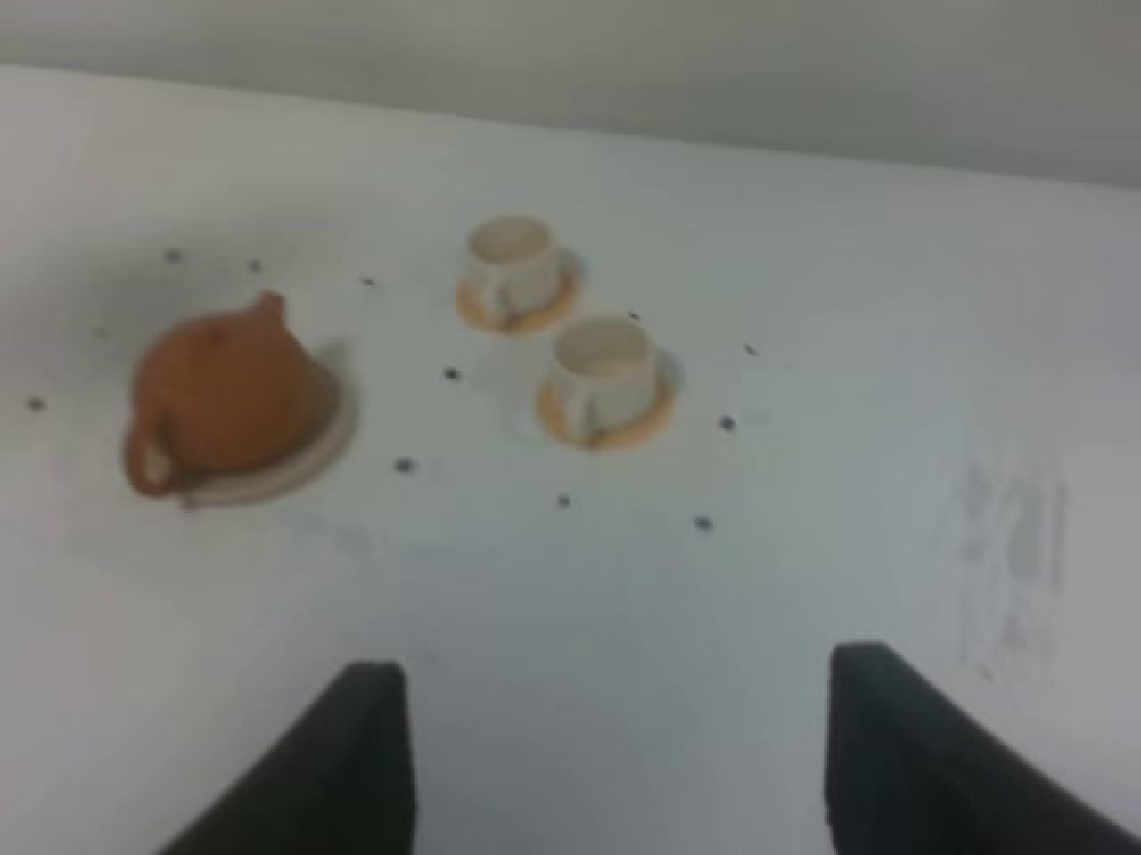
Consider two statements: the cups is to the right of the teapot, and the cups is to the left of the teapot. Which statement holds, the first claim or the second claim? the first claim
To drag a cursor across this photo from the teapot to the cups, which way would you move the mouse, left or right? right
